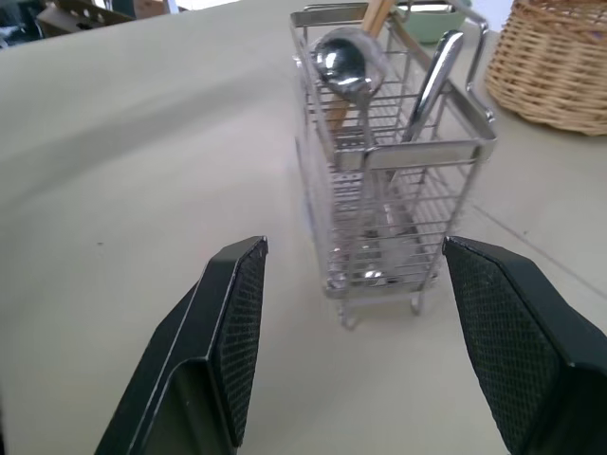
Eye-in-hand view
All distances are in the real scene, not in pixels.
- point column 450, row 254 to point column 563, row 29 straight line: 48.2 centimeters
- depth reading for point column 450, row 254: 9.8 centimeters
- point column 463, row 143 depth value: 18.9 centimeters
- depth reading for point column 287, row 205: 35.4 centimeters
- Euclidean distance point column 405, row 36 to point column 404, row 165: 14.7 centimeters
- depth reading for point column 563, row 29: 42.6 centimeters
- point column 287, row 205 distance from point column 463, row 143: 19.1 centimeters
